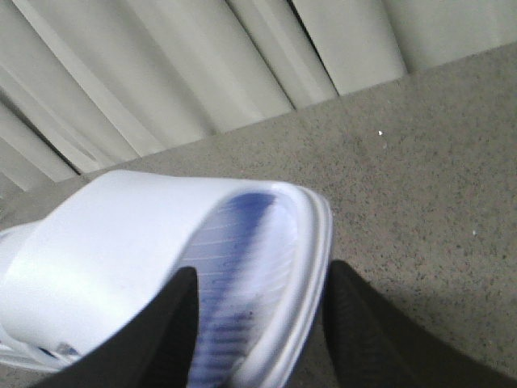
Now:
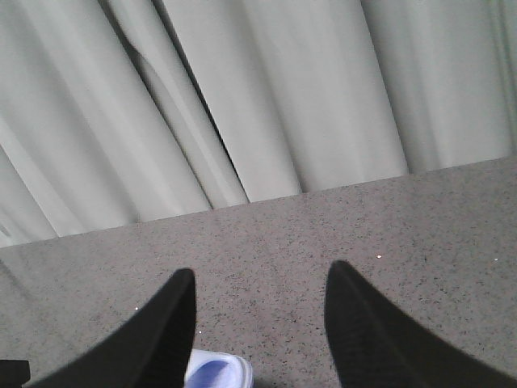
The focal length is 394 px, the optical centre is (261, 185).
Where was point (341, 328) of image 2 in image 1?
on the gripper
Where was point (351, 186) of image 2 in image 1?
[481, 56]
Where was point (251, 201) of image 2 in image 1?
[342, 94]
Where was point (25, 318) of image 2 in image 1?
hidden
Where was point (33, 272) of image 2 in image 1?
hidden
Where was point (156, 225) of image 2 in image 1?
[235, 135]
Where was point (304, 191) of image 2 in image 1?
[411, 70]
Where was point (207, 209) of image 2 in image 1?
[289, 111]
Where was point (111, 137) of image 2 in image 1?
[172, 37]
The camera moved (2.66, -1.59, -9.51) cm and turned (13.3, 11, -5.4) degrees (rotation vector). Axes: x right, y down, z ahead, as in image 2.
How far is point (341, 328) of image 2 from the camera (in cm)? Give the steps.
Match in image 1: it moves with the camera, so can't triangulate
Depth ≈ 9.9 cm
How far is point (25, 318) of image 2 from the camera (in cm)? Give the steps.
Match in image 1: hidden, so can't triangulate
Depth ≈ 61.1 cm
